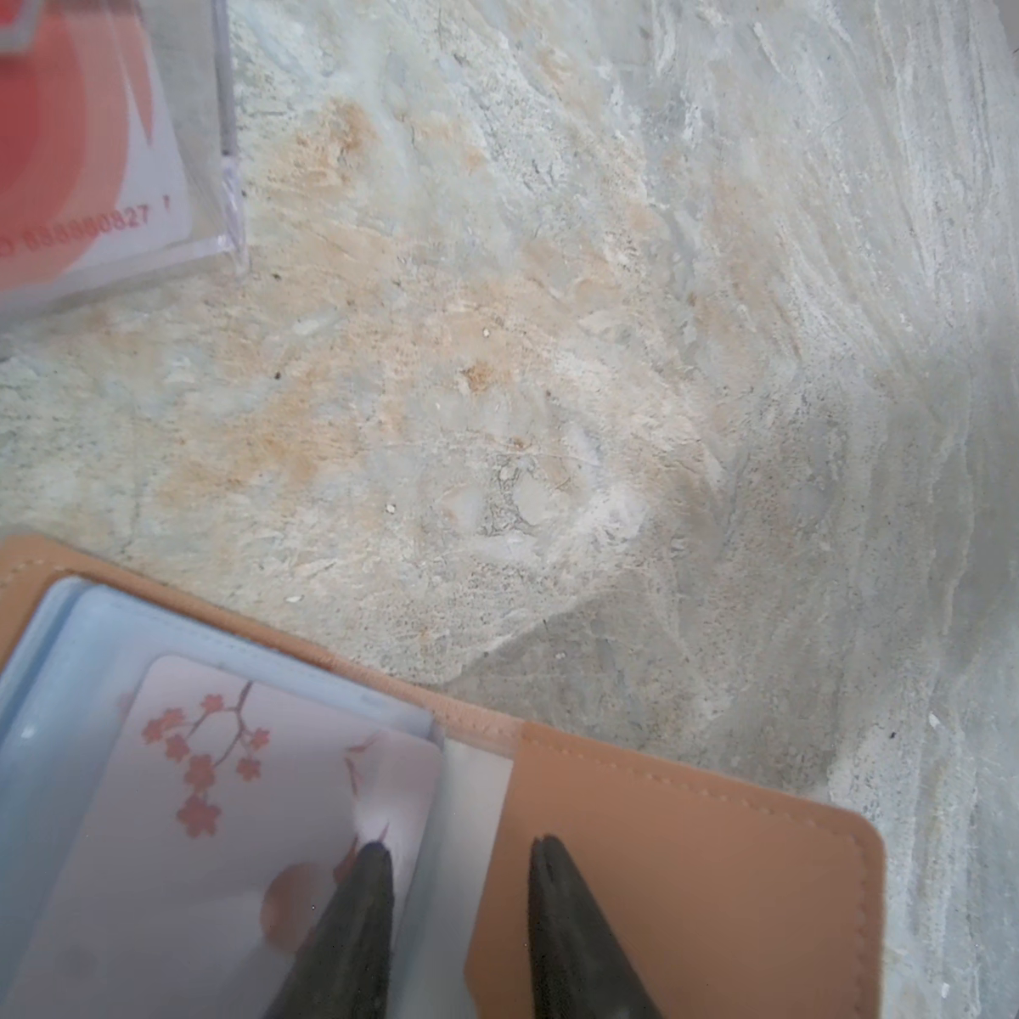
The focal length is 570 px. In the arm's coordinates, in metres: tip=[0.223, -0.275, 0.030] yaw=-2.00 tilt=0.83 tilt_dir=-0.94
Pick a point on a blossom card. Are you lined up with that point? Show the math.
Blossom card: at (238, 793)
Spot straight below the gripper: (426, 837)
Error right in the image ≈ -0.035 m
Error up in the image ≈ 0.011 m
Image right, in the arm's axes = (cos(yaw), sin(yaw)) = (cos(-2.00), sin(-2.00)) = (-0.416, -0.909)
Image up, in the arm's axes = (-sin(yaw), cos(yaw)) = (0.909, -0.416)
Move = error right × image right + error up × image up = -0.035 × (-0.416, -0.909) + 0.011 × (0.909, -0.416) = (0.025, 0.027) m
Target = tip + move = (0.223, -0.275) + (0.025, 0.027) = (0.248, -0.248) m
Length of the move = √(0.025² + 0.027²) = 0.037 m
Lined up (within 0.02 m)? 0.037 ≥ 0.02, so no
